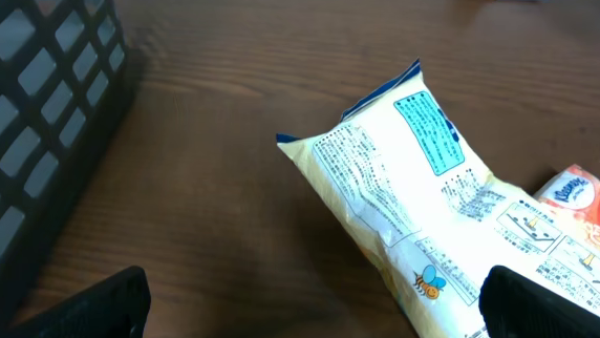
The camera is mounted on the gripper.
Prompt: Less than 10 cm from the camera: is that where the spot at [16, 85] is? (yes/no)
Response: No

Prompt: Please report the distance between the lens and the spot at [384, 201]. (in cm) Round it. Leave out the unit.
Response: 19

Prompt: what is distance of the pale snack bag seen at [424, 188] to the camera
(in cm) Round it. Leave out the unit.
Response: 21

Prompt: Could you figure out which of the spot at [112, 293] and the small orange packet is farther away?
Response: small orange packet

